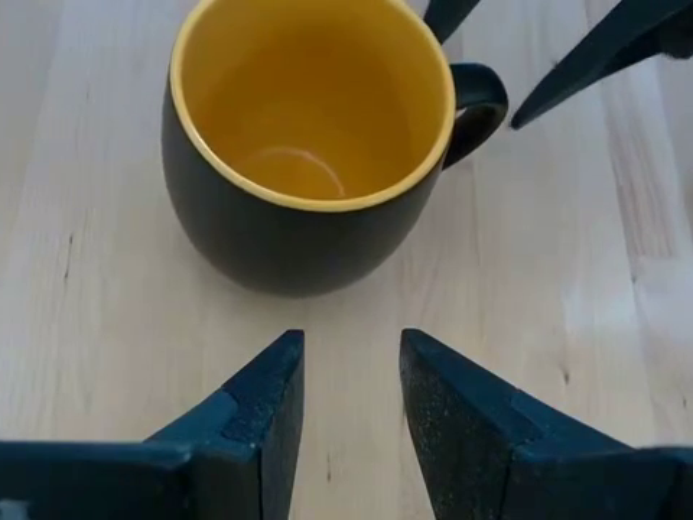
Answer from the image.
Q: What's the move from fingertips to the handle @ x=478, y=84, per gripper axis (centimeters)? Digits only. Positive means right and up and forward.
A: [5.1, 5.9, 8.1]
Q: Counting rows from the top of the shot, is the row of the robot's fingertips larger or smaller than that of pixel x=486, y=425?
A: smaller
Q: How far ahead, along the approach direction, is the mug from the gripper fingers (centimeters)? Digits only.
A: 11.4
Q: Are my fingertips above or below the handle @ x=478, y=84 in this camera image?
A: below
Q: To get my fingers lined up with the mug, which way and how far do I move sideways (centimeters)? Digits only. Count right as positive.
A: -0.8
